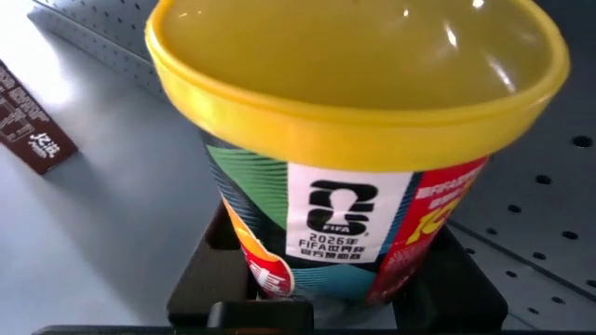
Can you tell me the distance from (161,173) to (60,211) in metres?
0.102

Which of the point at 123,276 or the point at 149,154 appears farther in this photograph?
the point at 149,154

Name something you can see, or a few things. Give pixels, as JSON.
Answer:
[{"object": "held can", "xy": [353, 177]}]

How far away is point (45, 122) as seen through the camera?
0.944 feet

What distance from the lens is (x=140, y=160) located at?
33.2 cm

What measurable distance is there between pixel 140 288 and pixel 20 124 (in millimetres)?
185

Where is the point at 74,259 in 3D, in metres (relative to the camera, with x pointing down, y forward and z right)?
(0.083, 0.270, -0.200)

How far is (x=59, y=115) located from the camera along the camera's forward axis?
37.3cm

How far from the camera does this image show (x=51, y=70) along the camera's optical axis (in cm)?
42.9

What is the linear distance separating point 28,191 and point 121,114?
12.4cm

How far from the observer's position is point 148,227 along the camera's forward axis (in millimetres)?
285

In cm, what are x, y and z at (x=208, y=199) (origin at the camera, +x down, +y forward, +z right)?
(3.2, 29.8, -8.7)

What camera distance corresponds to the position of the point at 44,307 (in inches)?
9.61

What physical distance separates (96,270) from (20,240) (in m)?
0.096

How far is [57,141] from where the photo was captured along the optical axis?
0.305m

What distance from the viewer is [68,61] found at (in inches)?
17.27

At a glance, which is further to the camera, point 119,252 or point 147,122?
point 147,122

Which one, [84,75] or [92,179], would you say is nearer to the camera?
[92,179]
